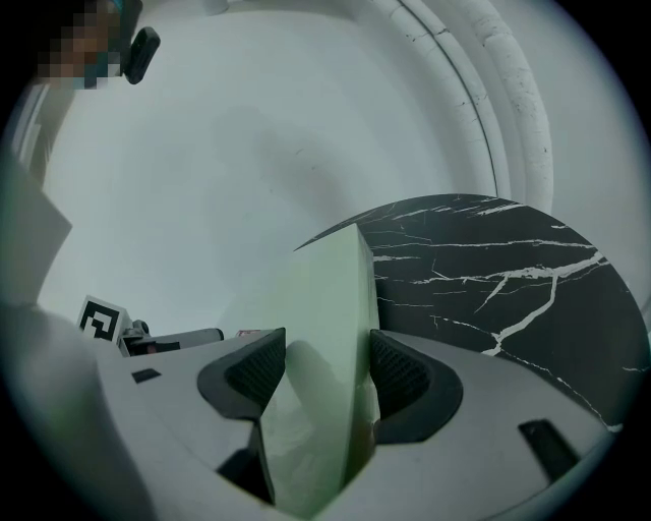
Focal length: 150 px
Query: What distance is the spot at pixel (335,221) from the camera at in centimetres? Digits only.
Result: 56.2
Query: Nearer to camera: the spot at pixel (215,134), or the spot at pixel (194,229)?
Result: spot at pixel (215,134)
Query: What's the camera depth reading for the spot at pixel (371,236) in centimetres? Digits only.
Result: 31.9
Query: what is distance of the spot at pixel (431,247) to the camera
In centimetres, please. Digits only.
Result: 19.2
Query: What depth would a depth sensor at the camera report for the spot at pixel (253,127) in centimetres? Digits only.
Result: 39.6
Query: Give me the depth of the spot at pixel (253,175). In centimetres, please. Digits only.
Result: 45.6
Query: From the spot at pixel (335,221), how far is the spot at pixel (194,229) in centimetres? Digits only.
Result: 53.3
